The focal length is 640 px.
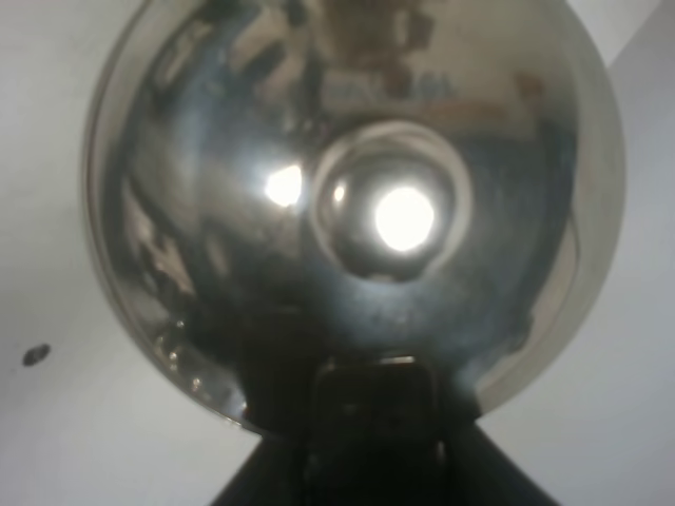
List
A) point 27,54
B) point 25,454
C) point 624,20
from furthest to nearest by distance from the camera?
point 624,20, point 25,454, point 27,54

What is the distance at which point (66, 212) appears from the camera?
200 millimetres

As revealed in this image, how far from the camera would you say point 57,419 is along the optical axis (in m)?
0.261

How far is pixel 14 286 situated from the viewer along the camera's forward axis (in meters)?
0.207

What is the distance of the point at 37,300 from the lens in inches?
8.53

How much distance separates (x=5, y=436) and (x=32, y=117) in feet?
0.457

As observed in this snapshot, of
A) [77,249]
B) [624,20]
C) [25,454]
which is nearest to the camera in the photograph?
[77,249]

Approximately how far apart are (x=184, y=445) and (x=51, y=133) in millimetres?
199

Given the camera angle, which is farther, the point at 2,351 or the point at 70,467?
the point at 70,467

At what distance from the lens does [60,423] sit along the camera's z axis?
264 millimetres

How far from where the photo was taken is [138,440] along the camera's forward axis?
30.4 centimetres

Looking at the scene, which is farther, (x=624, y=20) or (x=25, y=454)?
(x=624, y=20)

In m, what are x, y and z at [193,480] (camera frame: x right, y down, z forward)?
(-0.082, 0.126, 0.361)

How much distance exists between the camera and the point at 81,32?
168mm

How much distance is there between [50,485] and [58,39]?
0.207 m

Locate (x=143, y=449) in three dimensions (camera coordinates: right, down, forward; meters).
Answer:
(-0.095, 0.094, 0.312)

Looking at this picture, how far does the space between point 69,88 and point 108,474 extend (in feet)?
0.668

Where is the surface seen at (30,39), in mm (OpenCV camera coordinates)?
(-78, -54, 162)

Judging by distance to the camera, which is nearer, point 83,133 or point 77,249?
point 83,133

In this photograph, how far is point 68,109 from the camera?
0.179 meters

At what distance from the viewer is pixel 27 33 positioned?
6.33 inches

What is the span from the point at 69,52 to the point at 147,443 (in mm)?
201

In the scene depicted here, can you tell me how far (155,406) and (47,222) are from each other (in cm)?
12.3
